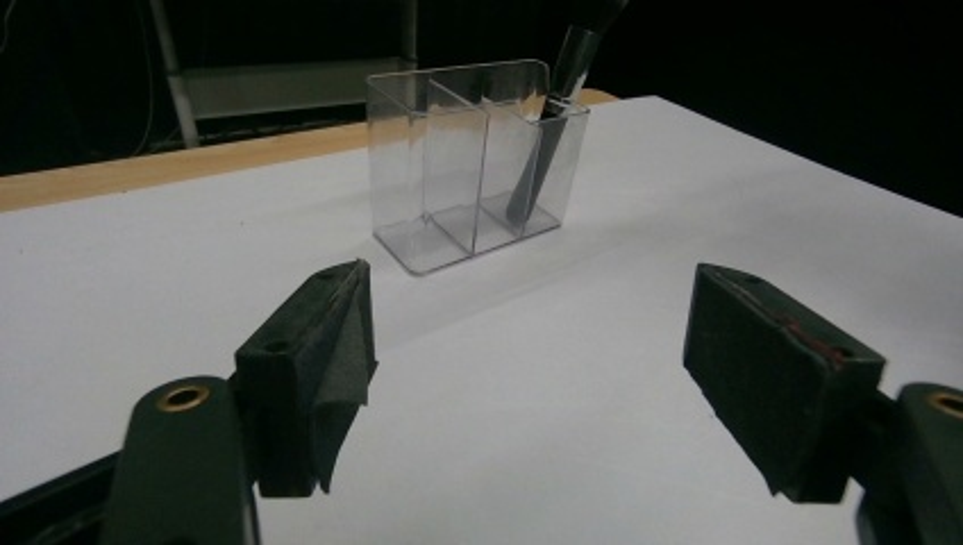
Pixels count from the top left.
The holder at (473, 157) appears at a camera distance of 0.271 m.
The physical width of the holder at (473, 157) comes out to 0.132 m.
